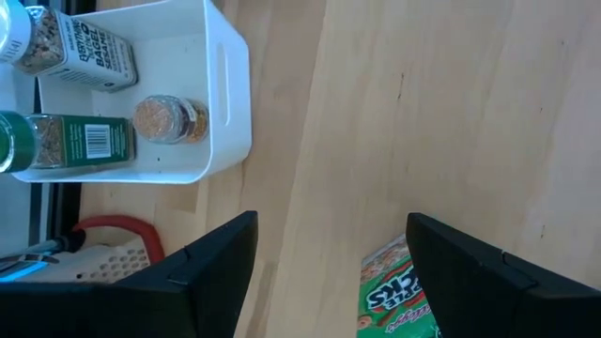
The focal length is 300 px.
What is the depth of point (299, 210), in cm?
27.7
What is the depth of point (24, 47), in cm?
20.8
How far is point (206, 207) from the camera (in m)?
0.300
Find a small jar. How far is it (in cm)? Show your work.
Pixel: (170, 116)
Edge pixels: (170, 96), (170, 143)
Span in the image = 143 - 96 = 47 px
Real span ≈ 3.7 cm
Distance = focal length × real span / span in the image = 300 × 3.7 / 47 = 23.6 cm
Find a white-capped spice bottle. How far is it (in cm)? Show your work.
Pixel: (57, 47)
Edge pixels: (59, 78), (74, 18)
Span in the image = √((74 - 59)² + (78 - 18)²) = 62 px
Real span ≈ 4.9 cm
Distance = focal length × real span / span in the image = 300 × 4.9 / 62 = 23.7 cm
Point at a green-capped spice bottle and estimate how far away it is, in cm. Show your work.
Pixel: (47, 141)
Edge pixels: (67, 115), (67, 166)
Span in the image = 166 - 115 = 51 px
Real span ≈ 4.0 cm
Distance = focal length × real span / span in the image = 300 × 4.0 / 51 = 23.5 cm
